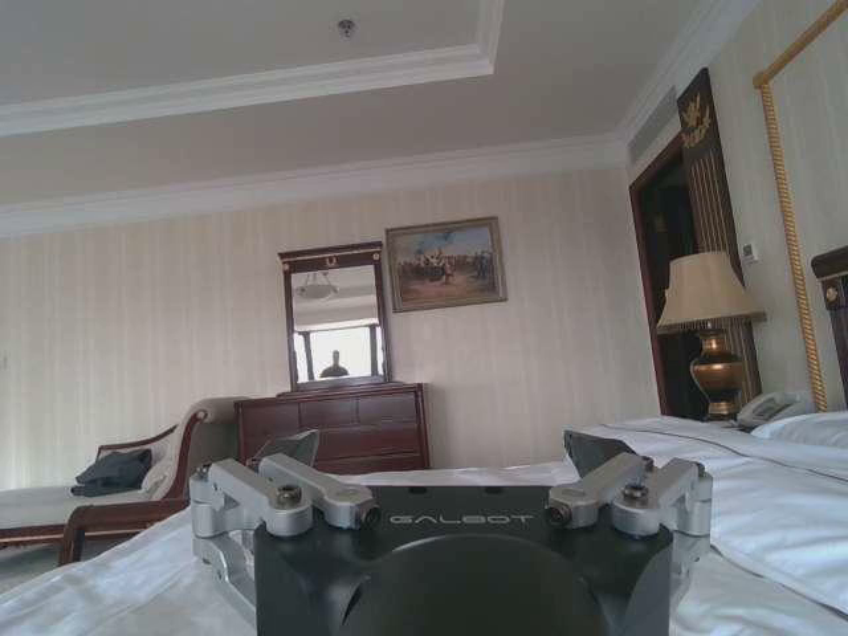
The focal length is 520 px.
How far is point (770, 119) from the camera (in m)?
2.07
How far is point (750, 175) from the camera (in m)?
2.25
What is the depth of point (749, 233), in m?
2.30
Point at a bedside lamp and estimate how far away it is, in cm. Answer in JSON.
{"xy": [708, 298], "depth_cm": 217.3}
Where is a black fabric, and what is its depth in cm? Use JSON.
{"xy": [119, 471], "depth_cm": 309.9}
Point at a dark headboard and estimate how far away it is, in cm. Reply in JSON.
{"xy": [828, 265], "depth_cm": 174.6}
